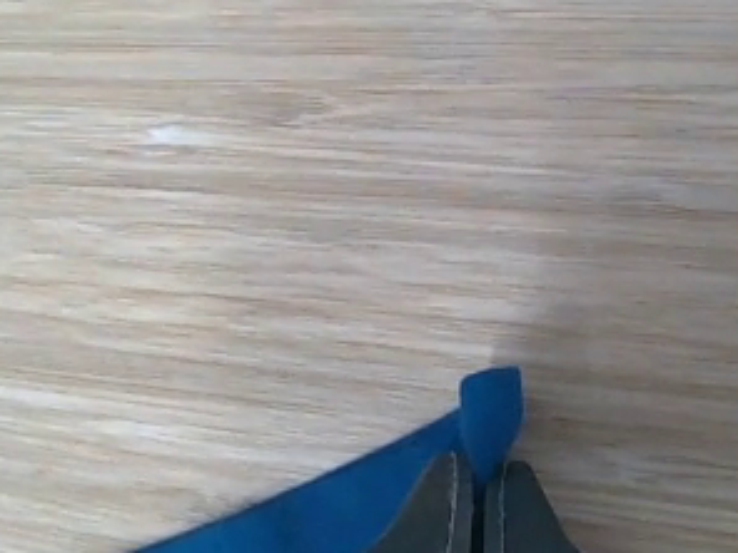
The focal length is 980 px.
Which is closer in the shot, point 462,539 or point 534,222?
point 462,539

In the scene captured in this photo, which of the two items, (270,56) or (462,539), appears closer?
(462,539)

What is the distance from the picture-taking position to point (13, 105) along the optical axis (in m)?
0.186

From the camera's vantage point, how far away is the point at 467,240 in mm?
153

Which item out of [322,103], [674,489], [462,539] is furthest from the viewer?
[322,103]

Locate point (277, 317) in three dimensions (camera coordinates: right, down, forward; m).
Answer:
(-0.015, 0.007, 0.166)

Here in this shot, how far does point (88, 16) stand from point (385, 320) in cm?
7.5

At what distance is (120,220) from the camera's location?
0.177 meters

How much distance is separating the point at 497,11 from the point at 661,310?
0.052m

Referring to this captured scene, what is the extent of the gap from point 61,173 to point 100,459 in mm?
51

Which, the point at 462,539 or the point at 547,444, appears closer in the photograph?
the point at 462,539

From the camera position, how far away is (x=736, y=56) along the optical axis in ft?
0.448

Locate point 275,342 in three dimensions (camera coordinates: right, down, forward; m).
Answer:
(-0.015, 0.011, 0.166)

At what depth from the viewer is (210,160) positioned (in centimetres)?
17.0

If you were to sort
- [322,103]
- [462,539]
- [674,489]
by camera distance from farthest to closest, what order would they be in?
[322,103]
[674,489]
[462,539]

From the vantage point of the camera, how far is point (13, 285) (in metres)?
0.187

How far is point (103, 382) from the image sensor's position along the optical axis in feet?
0.588

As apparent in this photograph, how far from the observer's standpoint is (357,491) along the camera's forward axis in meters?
0.160

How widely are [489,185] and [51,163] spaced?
81 mm

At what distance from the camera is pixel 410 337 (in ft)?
0.513

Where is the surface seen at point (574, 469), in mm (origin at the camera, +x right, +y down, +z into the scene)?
(32, 30, 146)

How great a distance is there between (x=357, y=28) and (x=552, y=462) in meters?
0.075

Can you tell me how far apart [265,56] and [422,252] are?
42 mm
